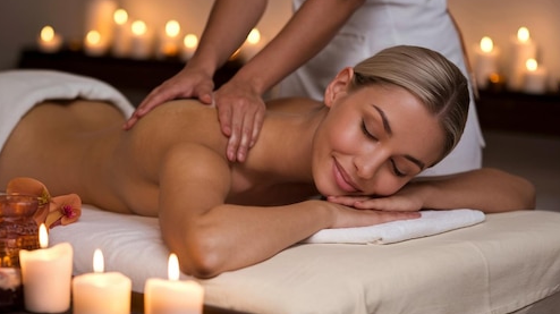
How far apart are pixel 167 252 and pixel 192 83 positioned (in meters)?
0.60

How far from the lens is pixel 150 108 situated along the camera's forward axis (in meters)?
2.26

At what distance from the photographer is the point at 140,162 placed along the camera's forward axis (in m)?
2.20

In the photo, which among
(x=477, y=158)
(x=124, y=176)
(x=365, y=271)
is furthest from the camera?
(x=477, y=158)

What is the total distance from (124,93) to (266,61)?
287 cm

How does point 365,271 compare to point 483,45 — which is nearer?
point 365,271

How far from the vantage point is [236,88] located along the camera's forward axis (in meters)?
2.29

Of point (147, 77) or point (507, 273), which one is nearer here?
point (507, 273)

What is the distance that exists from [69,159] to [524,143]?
2.27 meters

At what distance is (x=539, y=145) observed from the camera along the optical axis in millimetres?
4222

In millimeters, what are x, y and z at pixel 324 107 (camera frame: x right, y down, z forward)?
(88, -98, 2158)

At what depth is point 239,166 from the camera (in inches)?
85.9

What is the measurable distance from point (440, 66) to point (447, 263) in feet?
1.27

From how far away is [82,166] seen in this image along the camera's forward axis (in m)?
2.42

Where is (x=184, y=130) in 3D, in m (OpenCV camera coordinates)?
(-0.19, -0.05, 2.16)

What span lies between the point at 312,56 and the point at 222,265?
879 millimetres

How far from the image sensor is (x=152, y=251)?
1848 mm

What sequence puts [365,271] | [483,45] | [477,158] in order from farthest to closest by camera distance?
[483,45] > [477,158] > [365,271]

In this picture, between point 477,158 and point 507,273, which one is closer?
point 507,273

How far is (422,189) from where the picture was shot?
225 centimetres

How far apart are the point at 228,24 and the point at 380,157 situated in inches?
30.8

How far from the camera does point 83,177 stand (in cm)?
241

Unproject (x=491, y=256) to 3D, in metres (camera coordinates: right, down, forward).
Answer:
(0.38, 0.18, 2.00)
